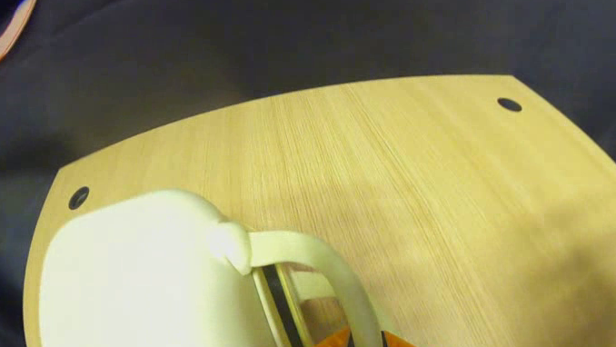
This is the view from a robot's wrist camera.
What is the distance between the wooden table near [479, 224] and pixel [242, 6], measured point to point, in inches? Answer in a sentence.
In the real scene, the wooden table near [479, 224] and pixel [242, 6] are separated by 18.7 inches, point to point.
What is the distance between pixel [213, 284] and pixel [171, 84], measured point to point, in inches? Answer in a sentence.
In the real scene, pixel [213, 284] and pixel [171, 84] are separated by 16.9 inches, point to point.
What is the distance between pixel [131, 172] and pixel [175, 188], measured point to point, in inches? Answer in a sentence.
In the real scene, pixel [131, 172] and pixel [175, 188] are separated by 5.5 inches, point to point.
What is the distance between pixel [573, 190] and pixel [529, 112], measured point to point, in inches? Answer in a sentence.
In the real scene, pixel [573, 190] and pixel [529, 112] are separated by 9.6 inches, point to point.
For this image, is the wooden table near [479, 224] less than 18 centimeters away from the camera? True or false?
false
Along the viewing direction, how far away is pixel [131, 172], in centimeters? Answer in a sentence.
The estimated depth of pixel [131, 172] from the camera is 48.1 centimeters.
